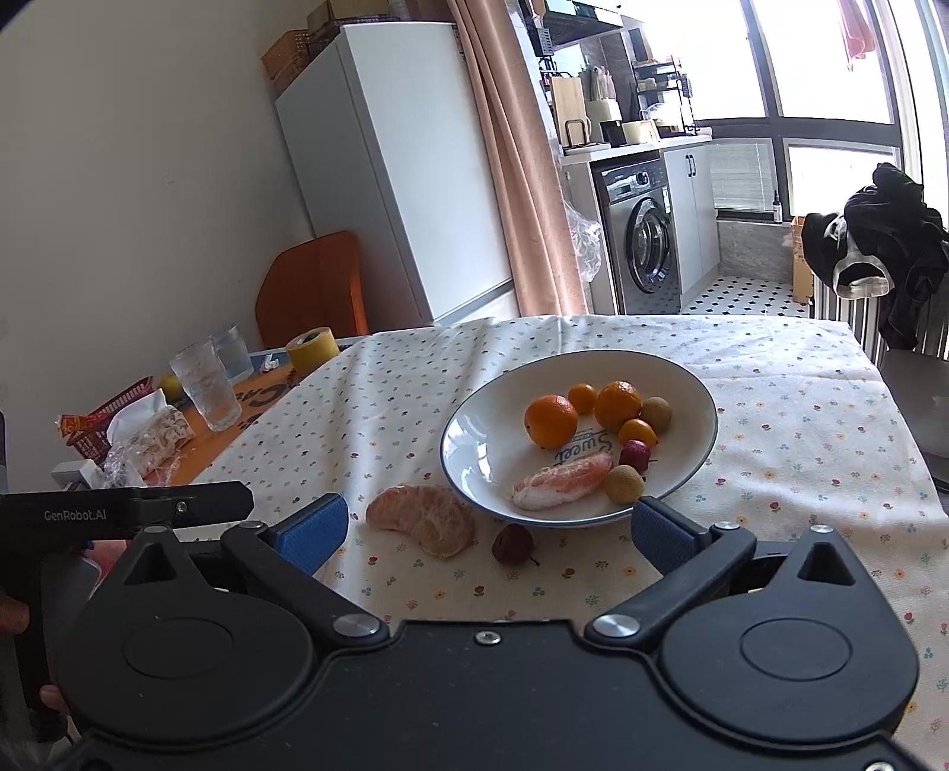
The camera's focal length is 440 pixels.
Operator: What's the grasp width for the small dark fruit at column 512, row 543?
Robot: Around 1.0 inches, I'd say.
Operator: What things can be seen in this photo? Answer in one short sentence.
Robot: There is a dish of fruit on a floral tablecloth, a gripper, a roll of tape, clear cups, a chair, a white cabinet, a curtain and a washing machine.
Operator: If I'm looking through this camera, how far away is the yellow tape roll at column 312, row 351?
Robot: It's roughly 25.2 inches from the lens.
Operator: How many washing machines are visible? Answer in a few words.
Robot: One washing machine
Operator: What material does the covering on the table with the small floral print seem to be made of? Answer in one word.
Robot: Fabric
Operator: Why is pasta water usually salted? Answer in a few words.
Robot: To season the pasta
